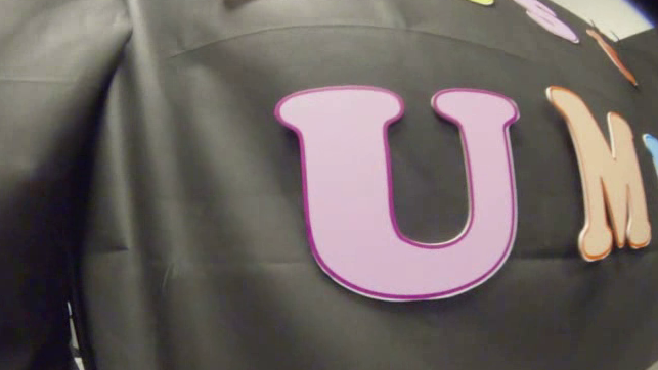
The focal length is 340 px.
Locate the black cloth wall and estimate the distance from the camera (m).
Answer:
[218, 295], 0.340 m

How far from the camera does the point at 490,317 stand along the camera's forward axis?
0.361 metres

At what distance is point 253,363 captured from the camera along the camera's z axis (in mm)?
320

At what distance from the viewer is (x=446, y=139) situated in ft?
1.356

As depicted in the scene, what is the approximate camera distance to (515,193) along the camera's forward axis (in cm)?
39.9

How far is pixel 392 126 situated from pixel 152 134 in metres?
0.295

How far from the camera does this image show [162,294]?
321mm

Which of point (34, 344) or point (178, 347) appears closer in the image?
point (34, 344)

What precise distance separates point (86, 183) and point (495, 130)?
0.522 m

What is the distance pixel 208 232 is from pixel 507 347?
420mm

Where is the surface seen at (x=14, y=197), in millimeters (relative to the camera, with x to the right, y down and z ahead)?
(-276, -11, 206)

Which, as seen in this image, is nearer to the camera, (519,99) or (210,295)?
(210,295)

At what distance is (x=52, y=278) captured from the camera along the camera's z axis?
252 millimetres

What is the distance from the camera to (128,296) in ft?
0.980

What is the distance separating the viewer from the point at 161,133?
383 millimetres

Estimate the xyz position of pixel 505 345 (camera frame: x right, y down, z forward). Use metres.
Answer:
(0.247, 0.218, 0.352)

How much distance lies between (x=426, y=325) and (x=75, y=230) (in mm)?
438

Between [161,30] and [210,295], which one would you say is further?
[161,30]
